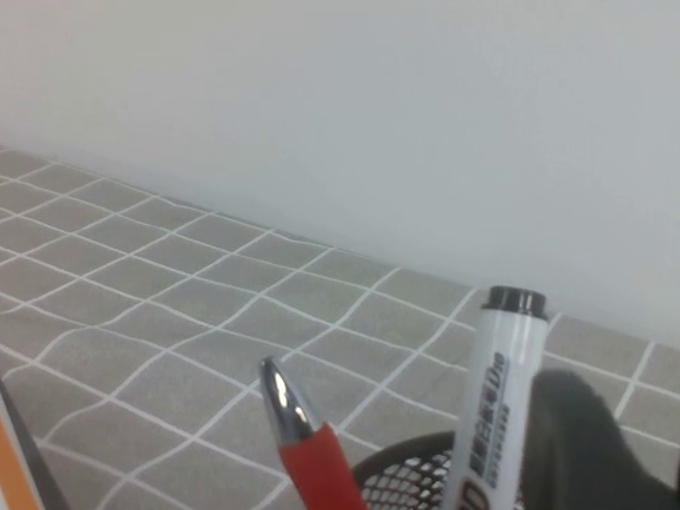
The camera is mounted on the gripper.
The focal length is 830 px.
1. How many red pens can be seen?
Just one
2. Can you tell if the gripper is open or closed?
No, not enough of the gripper is clearly visible to tell whether it is open or closed.
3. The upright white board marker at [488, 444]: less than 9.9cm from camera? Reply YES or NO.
NO.
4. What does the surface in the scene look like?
It is a grey, slightly wrinkled cloth-like surface with a grid of white lines, in front of a plain pale wall.
